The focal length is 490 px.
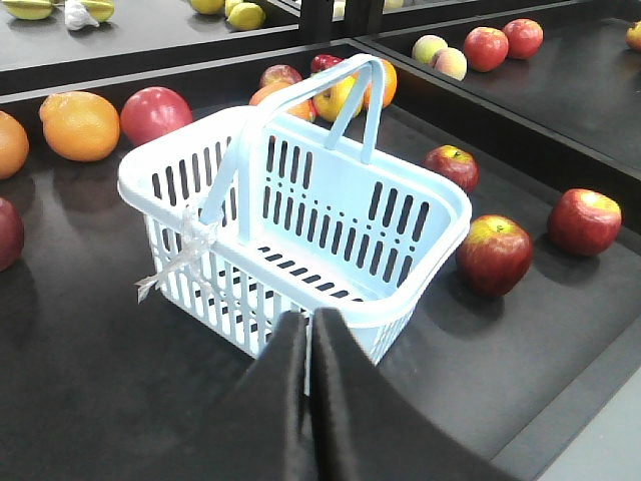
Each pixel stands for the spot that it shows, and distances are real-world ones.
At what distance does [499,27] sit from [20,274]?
1191mm

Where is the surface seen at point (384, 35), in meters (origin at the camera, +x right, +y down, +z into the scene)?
(0.154, -0.387, 1.028)

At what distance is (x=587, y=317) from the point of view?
535 millimetres

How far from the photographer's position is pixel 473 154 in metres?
0.801

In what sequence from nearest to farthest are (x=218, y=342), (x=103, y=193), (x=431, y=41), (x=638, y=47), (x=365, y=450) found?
1. (x=365, y=450)
2. (x=218, y=342)
3. (x=103, y=193)
4. (x=431, y=41)
5. (x=638, y=47)

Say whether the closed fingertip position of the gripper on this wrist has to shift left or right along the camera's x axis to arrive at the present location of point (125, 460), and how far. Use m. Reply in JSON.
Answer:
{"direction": "left", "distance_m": 0.139}

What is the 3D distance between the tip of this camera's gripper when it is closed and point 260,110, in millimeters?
212

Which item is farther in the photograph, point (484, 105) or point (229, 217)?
point (484, 105)

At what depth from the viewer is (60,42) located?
3.256 ft

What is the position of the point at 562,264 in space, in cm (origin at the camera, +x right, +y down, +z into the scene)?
(30.4, 5.0, 60.0)

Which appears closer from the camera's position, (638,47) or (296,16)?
(296,16)

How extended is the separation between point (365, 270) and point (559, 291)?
22.5 centimetres

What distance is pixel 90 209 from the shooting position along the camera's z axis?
60.3cm

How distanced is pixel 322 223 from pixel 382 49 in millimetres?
547

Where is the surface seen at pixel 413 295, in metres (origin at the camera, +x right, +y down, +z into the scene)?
(0.070, 0.050, 0.337)

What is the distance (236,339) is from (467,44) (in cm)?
89.0

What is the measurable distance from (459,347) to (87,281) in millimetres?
381

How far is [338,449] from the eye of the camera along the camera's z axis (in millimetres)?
65

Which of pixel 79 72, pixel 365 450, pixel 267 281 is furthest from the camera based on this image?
pixel 79 72

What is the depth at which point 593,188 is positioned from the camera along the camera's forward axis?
693mm

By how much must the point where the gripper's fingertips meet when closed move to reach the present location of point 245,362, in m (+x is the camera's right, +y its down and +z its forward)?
(-0.058, 0.097, 0.328)

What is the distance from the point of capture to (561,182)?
728mm

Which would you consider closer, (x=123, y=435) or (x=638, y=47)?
(x=123, y=435)

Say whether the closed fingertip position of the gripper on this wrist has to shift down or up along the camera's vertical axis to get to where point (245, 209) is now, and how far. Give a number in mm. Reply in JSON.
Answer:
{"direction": "up", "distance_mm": 38}

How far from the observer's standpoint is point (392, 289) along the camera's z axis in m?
0.517

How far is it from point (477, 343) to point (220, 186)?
1.033 ft

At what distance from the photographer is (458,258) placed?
1.760 ft
